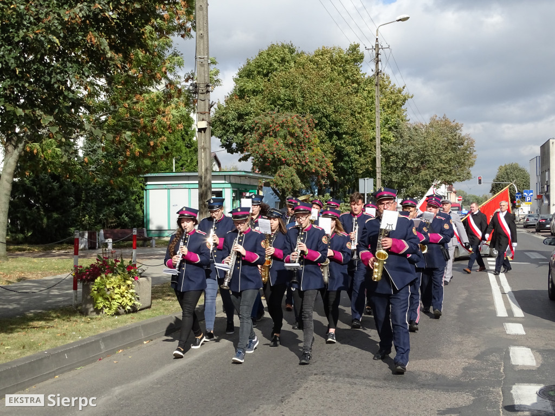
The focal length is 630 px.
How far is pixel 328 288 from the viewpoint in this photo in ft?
28.9

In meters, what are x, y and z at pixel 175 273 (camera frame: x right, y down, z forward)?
(-1.28, 0.83, 7.99)

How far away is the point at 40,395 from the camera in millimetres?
6293

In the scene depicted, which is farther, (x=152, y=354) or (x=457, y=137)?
(x=457, y=137)

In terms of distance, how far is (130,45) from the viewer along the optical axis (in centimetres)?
927

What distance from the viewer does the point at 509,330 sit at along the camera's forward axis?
31.0ft

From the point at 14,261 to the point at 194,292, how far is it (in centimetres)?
1314

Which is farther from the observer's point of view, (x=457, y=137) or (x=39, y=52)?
(x=457, y=137)

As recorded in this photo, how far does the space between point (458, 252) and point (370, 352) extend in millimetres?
14430

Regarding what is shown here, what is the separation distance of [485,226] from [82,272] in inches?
461

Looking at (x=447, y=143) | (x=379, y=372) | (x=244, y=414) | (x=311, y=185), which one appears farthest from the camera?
(x=447, y=143)

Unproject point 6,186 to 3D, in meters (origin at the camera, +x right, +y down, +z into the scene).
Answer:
(-9.00, -0.71, 20.97)

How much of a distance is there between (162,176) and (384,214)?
1108 inches

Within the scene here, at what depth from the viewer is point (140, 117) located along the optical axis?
66.8 ft

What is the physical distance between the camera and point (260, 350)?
8.32m

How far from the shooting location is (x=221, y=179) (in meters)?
33.6

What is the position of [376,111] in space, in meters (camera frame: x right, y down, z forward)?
(5.08, -4.91, 32.28)

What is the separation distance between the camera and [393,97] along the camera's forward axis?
5556 centimetres

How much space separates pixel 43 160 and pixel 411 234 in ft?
56.3

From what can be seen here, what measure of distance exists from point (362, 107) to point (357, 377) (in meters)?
43.9

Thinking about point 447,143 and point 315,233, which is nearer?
point 315,233

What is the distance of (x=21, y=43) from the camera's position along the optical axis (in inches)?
295

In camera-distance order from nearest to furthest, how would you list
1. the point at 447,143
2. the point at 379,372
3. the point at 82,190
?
1. the point at 379,372
2. the point at 82,190
3. the point at 447,143
